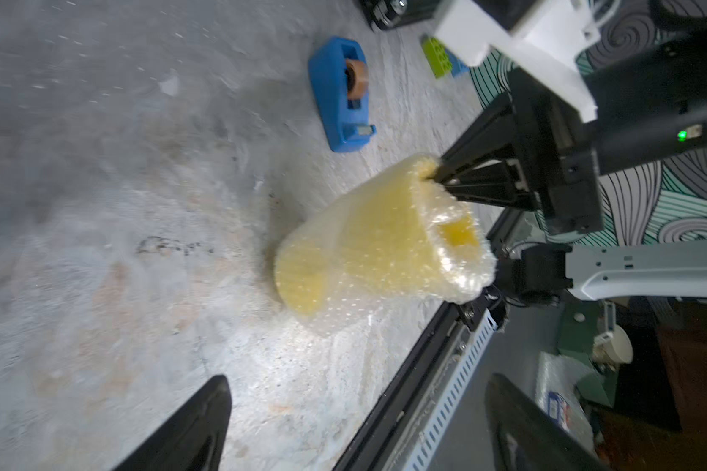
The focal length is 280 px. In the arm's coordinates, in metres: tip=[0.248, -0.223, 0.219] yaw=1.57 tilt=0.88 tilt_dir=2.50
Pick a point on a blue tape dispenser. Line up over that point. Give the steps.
Blue tape dispenser: pixel (343, 96)
Going straight down, the gripper lands at: (223, 319)
Offset right in the picture ≈ 0.105 m
Offset up in the picture ≈ 0.237 m
Picture right, in the arm's axes = (cos(yaw), sin(yaw)) = (cos(1.57), sin(1.57)) = (0.001, 1.000)
Picture up, in the arm's axes = (-sin(yaw), cos(yaw)) = (-1.000, 0.001)
Move = offset right × picture right + offset up × picture up = 0.105 × (0.001, 1.000) + 0.237 × (-1.000, 0.001) = (-0.237, 0.105) m
New position = tip + move = (0.248, -0.223) + (-0.237, 0.105) = (0.011, -0.118) m
Distance to move = √((-0.237)² + 0.105²) = 0.259 m
Lined up to begin with (within 0.02 m)? 0.259 ≥ 0.02, so no
